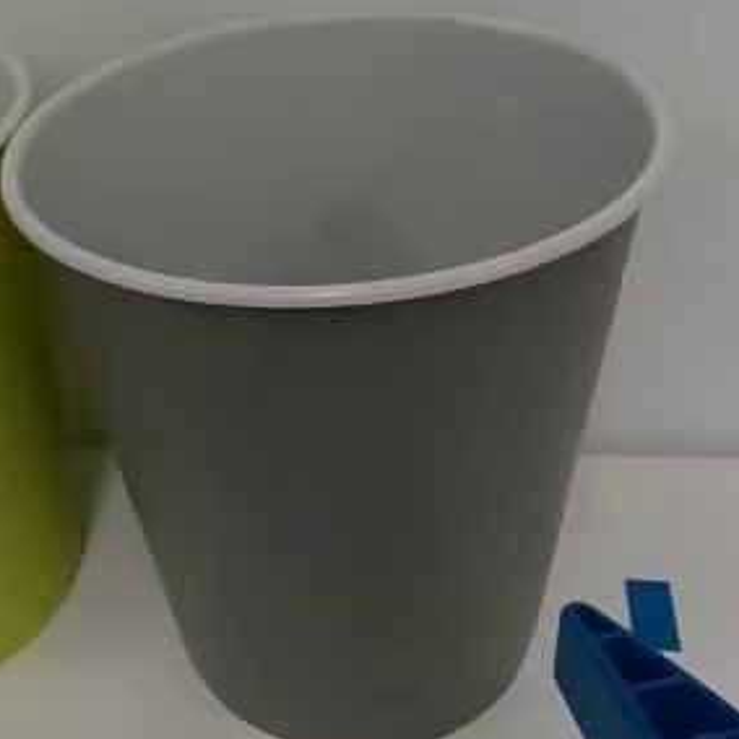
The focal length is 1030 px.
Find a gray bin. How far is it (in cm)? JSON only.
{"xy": [344, 360], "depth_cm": 25.8}
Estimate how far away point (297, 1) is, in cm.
41.1
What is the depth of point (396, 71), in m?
0.399
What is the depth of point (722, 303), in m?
0.467
